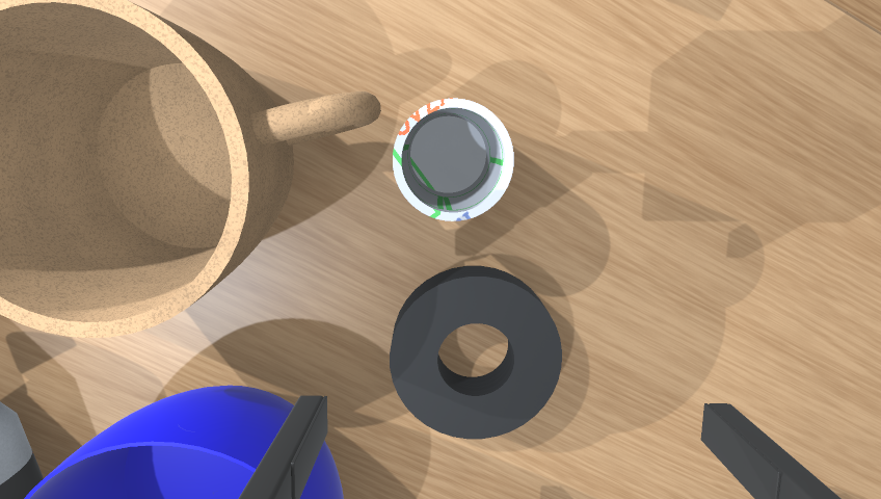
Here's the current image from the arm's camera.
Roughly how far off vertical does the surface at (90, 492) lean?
14°
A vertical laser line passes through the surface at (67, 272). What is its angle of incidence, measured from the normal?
87°
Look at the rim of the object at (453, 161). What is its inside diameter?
3.4 centimetres
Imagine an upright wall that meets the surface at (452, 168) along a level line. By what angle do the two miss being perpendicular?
0°
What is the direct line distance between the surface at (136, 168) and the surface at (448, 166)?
12.7 centimetres
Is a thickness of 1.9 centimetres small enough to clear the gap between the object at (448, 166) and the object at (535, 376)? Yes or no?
Yes
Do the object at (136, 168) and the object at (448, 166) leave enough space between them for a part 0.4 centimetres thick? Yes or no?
Yes
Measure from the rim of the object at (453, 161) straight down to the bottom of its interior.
5.2 centimetres
